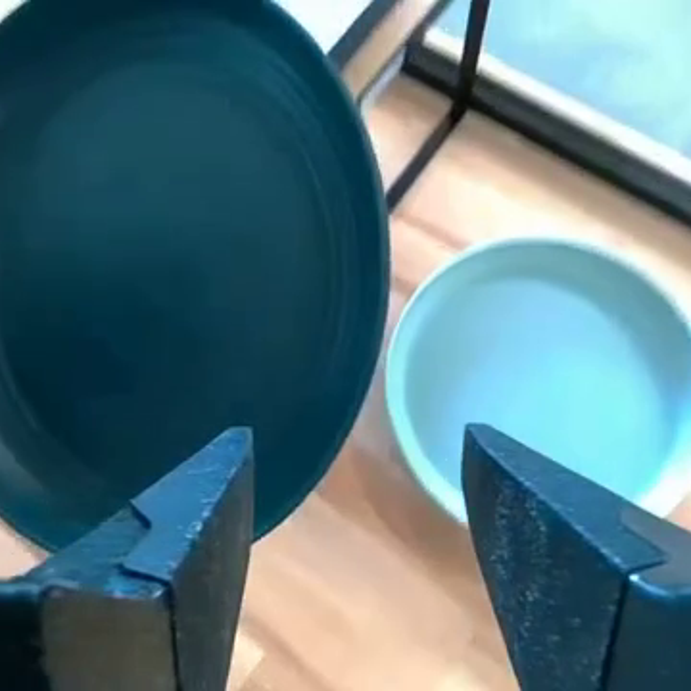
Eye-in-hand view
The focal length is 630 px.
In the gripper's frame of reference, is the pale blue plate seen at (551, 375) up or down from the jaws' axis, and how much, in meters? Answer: down 0.095 m
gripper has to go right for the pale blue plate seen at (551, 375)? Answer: yes
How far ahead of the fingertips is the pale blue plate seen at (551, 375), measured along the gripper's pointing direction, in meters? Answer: 0.257 m
